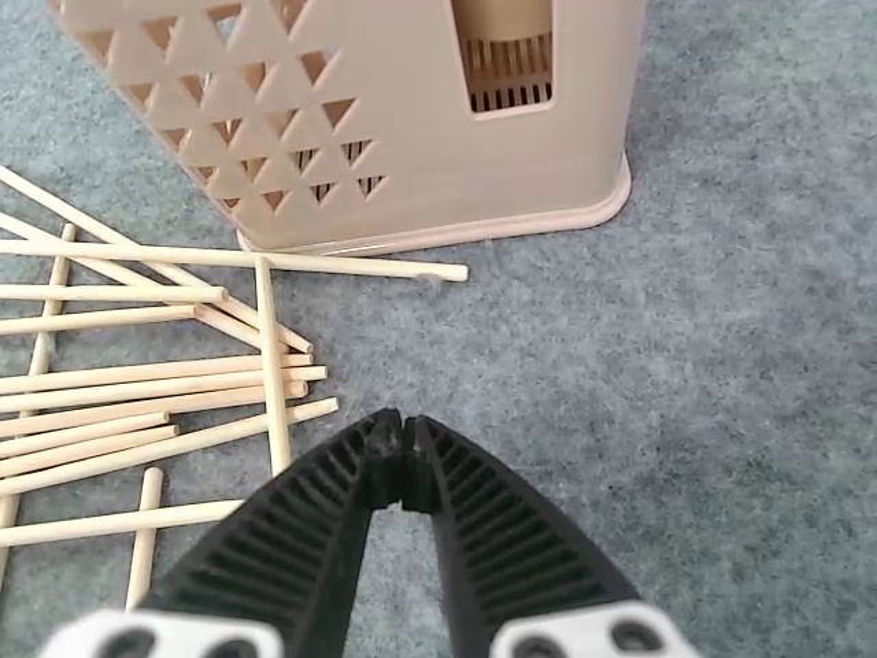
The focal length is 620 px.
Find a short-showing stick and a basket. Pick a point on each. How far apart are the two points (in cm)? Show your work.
Short-showing stick: pixel (151, 496), depth ≈ 19.3 cm
Basket: pixel (346, 126), depth ≈ 17.1 cm
Offset across the image ≈ 12.6 cm
Depth offset = 19.3 - 17.1 = 2.2 cm
Total distance = √(offset across the image² + depth offset²) = √(12.6² + 2.2²) = 12.8 cm
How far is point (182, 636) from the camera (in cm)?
7.1
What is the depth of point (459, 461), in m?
0.12
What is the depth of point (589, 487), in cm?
17.6
